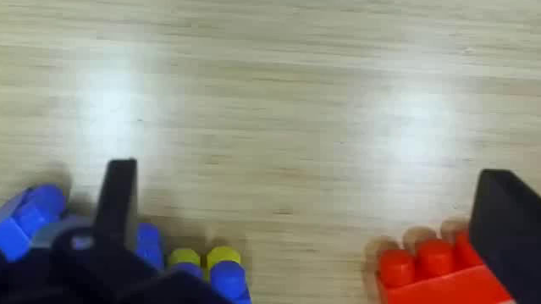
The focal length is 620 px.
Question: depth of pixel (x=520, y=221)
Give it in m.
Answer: I'd estimate 0.147m.

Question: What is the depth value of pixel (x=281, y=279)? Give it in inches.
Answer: Pixel (x=281, y=279) sits about 20.9in away.

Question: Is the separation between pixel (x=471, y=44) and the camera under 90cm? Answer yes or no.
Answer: yes

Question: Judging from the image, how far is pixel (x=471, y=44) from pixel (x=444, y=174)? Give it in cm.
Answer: Roughly 10.6cm in a straight line.

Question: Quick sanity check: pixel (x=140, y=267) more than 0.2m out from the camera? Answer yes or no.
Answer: no

